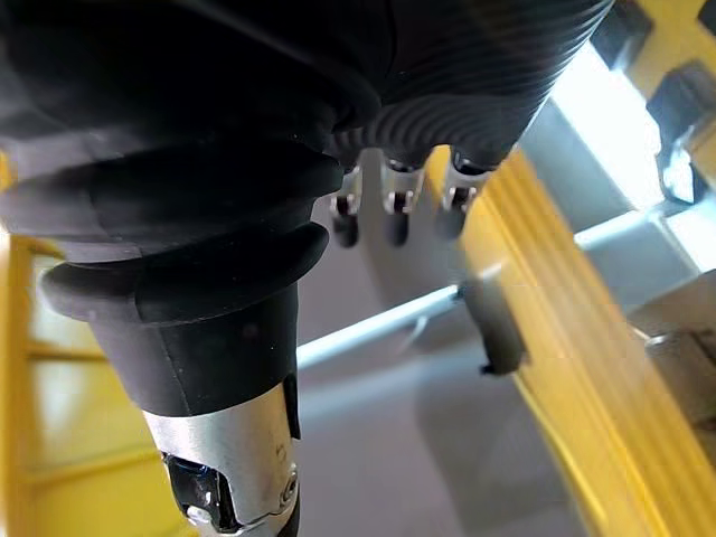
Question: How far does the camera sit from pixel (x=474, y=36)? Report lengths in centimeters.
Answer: Roughly 6.5 cm from the viewpoint.

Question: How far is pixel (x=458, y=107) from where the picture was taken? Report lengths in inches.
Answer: Its depth is about 3.5 in.

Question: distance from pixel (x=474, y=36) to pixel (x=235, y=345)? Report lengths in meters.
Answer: ~0.078 m

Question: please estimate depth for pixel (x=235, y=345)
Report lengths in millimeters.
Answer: That's 72 mm.

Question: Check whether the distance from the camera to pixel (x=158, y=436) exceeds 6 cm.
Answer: yes

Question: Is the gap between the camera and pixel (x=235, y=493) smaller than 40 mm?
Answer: no

